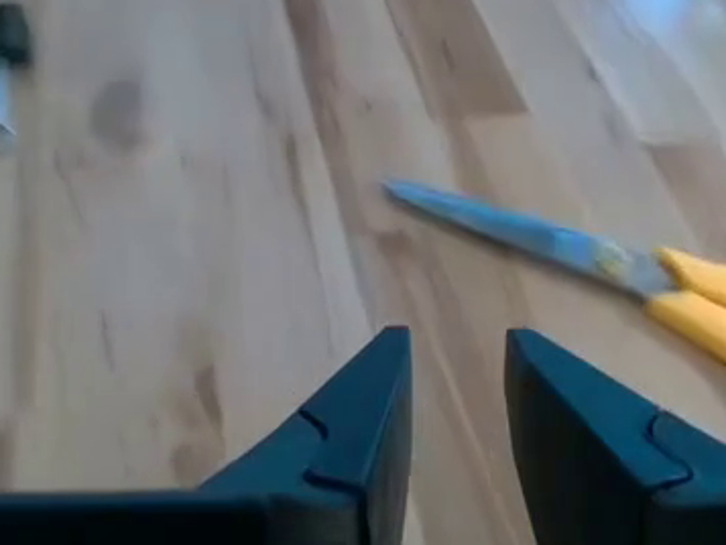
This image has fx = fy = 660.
**Question:** Estimate the camera's range to the yellow-handled scissors seen at (698,289). Answer in centimeters. Leave out the unit.
**Answer:** 21.4

**Question:** From the camera, how far is the surface at (35,344), in centimeters? Leave out the unit.
**Answer:** 17.5

**Question:** what is distance of the surface at (651,293) to the camera
Answer in centimeters. Leave out the unit.
**Answer:** 21.6

**Question:** Using depth, how far is the yellow-handled scissors seen at (698,289) from the surface at (651,293), in centimeters? Leave out the unit.
**Answer:** 1.6

**Question:** depth from camera for the surface at (625,277)
Answer in centimeters. Leave out the unit.
**Answer:** 21.8

